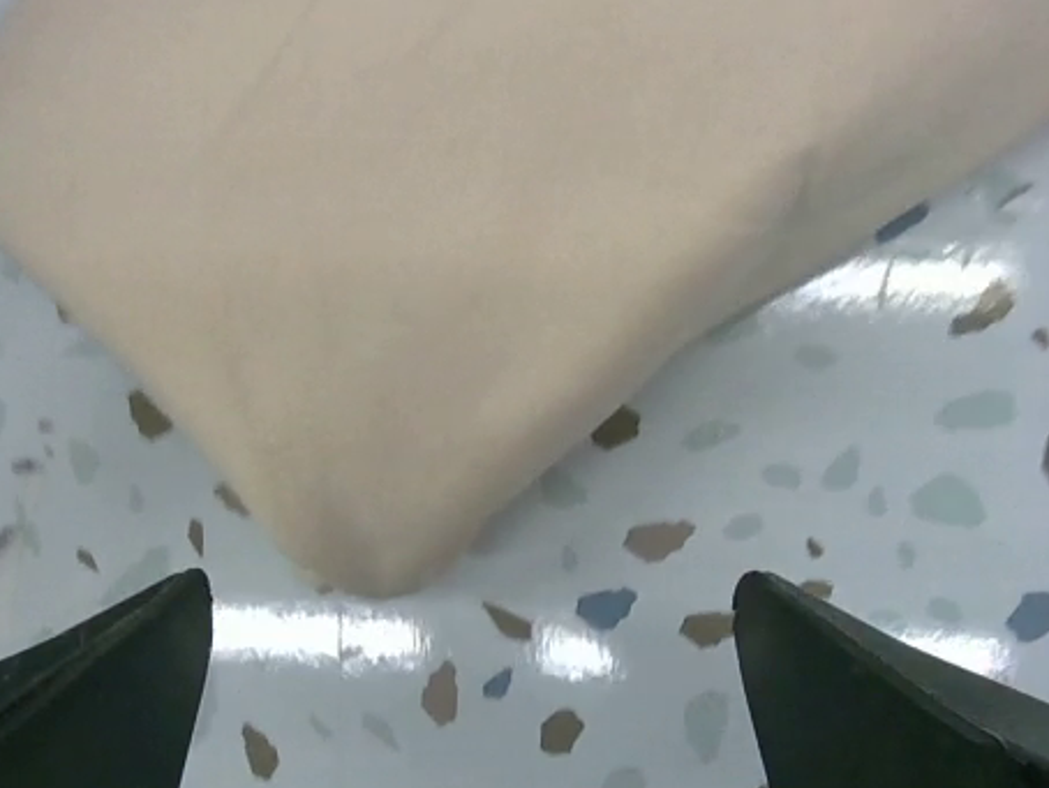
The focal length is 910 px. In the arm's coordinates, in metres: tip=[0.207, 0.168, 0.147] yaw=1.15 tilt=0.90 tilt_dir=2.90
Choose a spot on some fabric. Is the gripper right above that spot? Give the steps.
Fabric: pixel (393, 188)
Spot straight below the gripper: (572, 546)
Gap right in the image ≈ -0.033 m
Gap up in the image ≈ 0.087 m
Image right, in the arm's axes = (cos(yaw), sin(yaw)) = (cos(1.15), sin(1.15)) = (0.408, 0.913)
Image up, in the arm's axes = (-sin(yaw), cos(yaw)) = (-0.913, 0.408)
Move = gap right * image right + gap up * image up = -0.033 * (0.408, 0.913) + 0.087 * (-0.913, 0.408) = (-0.093, 0.005) m
Target = tip + move = (0.207, 0.168) + (-0.093, 0.005) = (0.114, 0.173) m
Length of the move = sqrt((-0.093)^2 + 0.005^2) = 0.093 m
Lined up (within 0.02 m)? 0.093 >= 0.02, so no
